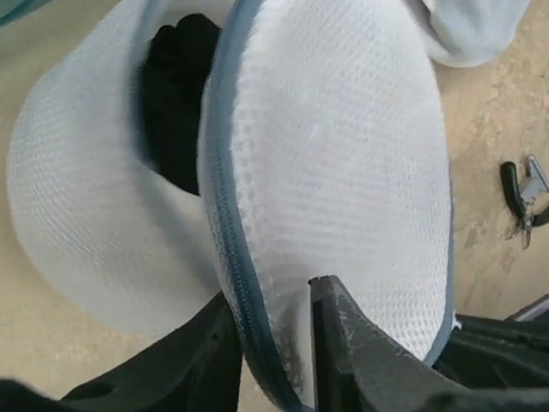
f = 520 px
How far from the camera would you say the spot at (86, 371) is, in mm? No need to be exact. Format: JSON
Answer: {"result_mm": 291}
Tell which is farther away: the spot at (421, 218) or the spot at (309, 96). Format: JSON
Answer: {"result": "spot at (421, 218)"}
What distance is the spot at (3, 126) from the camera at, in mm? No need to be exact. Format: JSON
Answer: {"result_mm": 262}
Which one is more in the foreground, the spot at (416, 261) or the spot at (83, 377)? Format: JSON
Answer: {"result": "spot at (416, 261)"}
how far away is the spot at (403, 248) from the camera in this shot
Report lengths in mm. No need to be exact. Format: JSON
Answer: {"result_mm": 200}
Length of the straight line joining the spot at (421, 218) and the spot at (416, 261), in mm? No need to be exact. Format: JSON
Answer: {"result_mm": 18}
